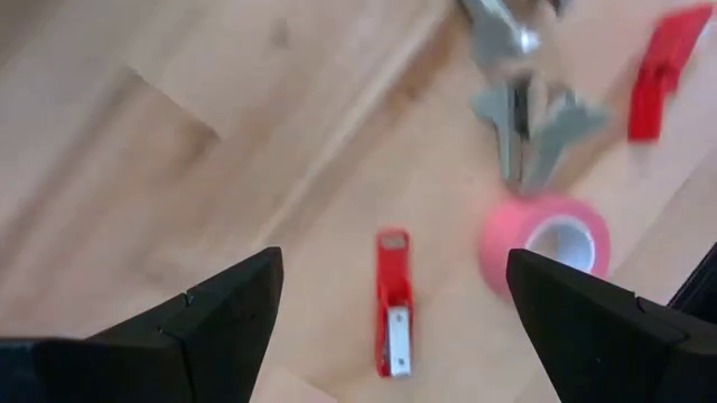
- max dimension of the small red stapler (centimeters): 7.4
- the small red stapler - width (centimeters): 1.8
